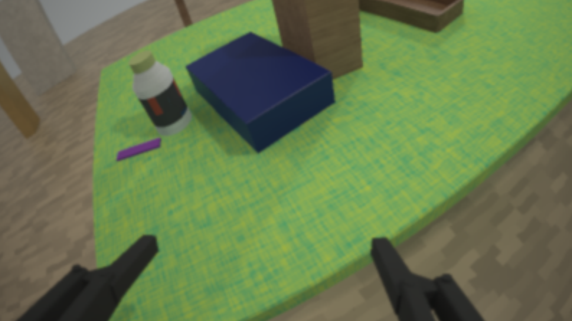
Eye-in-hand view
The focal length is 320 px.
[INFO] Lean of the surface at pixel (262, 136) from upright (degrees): 0°
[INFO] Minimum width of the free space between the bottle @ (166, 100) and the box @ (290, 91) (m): 0.026 meters
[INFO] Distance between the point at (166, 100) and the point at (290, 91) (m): 0.148 meters
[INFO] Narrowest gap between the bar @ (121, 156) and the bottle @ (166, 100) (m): 0.006 meters
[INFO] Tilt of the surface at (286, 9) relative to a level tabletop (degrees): 90°
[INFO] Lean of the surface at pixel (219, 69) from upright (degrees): 90°
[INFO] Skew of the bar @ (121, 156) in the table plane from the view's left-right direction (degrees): 12°
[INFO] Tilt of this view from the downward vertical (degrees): 42°
